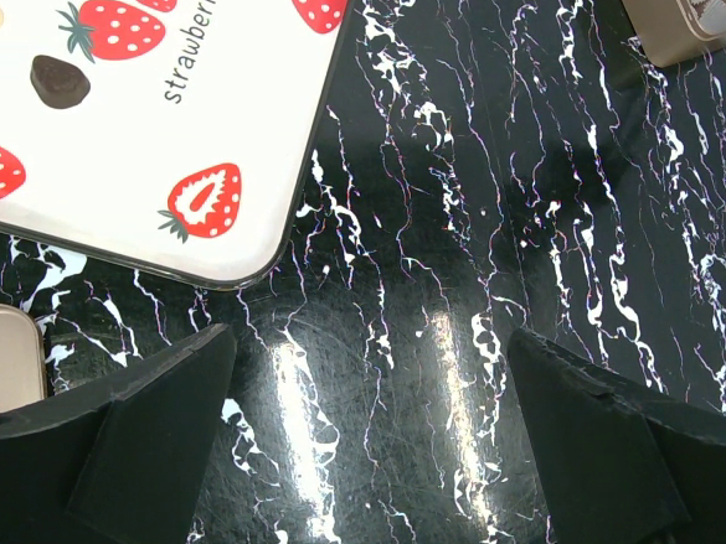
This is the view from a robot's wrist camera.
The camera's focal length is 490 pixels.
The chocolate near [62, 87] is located 29.9 cm from the end effector's fingertips.
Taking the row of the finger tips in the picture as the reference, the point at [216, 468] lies below it.
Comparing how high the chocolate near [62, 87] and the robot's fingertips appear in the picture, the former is higher.
